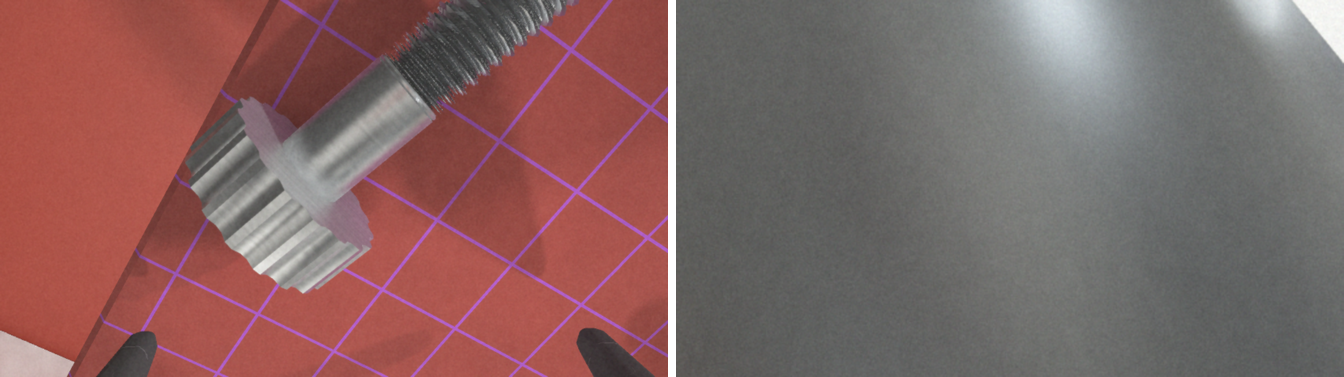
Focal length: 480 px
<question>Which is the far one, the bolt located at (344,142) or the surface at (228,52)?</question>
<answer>The surface at (228,52).</answer>
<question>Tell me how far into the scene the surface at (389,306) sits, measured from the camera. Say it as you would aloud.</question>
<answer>Thirteen centimetres.</answer>
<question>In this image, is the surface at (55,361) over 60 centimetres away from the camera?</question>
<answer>Yes.</answer>
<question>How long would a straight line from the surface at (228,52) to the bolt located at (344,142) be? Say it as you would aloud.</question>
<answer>Eighty-two centimetres.</answer>
